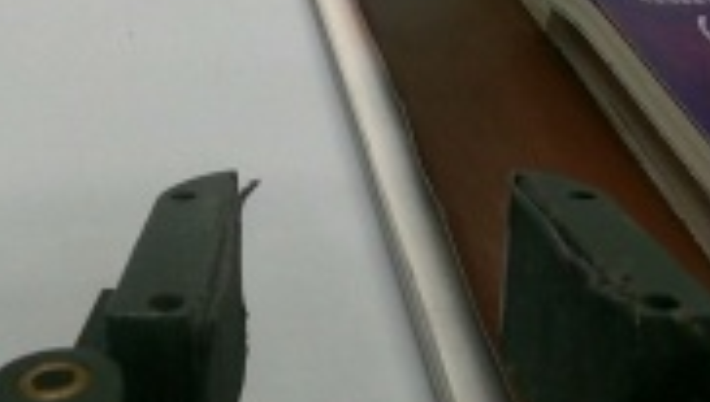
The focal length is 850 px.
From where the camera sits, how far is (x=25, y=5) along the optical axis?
7.61 inches

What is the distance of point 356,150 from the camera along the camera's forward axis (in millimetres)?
189

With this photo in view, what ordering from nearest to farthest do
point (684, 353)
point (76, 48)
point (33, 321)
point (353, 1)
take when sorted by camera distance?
point (684, 353)
point (33, 321)
point (76, 48)
point (353, 1)

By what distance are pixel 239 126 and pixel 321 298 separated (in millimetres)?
46

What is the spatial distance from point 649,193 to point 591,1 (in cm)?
4.8

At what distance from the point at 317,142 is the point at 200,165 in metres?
0.027

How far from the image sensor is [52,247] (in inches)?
6.08

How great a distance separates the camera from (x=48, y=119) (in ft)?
0.569

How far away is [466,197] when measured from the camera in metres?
0.180

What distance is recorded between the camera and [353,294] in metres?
0.164

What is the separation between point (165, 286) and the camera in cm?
7.7

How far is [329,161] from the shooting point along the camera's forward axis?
0.185 meters

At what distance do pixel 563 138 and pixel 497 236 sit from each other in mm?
40

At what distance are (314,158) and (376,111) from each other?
1.9 centimetres

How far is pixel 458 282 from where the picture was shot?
16.7 centimetres

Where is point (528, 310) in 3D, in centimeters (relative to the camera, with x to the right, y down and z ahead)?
(1.9, 1.2, 9.7)

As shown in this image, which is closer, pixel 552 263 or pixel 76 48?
pixel 552 263

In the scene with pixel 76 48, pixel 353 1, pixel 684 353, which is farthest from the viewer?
pixel 353 1

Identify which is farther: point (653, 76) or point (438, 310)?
point (653, 76)

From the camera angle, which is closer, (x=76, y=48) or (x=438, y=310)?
(x=438, y=310)

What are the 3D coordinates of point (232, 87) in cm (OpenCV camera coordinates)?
(-2.8, -2.6, 19.3)

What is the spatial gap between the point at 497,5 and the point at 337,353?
11.8 cm

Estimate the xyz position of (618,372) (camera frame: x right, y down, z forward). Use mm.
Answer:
(23, 15, 76)
